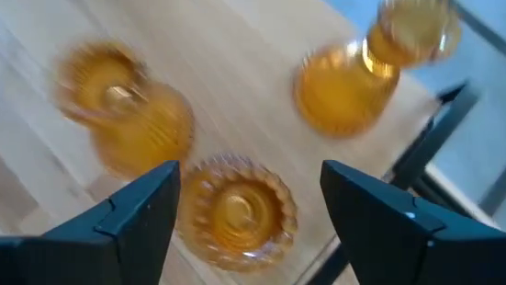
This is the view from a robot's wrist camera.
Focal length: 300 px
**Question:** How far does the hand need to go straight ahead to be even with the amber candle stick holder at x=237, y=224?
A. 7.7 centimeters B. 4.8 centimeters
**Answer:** B. 4.8 centimeters

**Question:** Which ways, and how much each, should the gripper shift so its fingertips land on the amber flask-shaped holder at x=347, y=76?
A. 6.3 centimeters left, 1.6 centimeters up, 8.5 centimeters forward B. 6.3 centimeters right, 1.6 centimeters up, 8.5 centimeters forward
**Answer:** B. 6.3 centimeters right, 1.6 centimeters up, 8.5 centimeters forward

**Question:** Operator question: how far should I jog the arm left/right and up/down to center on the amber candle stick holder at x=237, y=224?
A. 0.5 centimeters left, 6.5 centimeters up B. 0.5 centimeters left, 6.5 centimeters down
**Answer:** B. 0.5 centimeters left, 6.5 centimeters down

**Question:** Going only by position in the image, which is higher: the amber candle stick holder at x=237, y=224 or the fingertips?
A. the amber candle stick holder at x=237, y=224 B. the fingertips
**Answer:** B. the fingertips

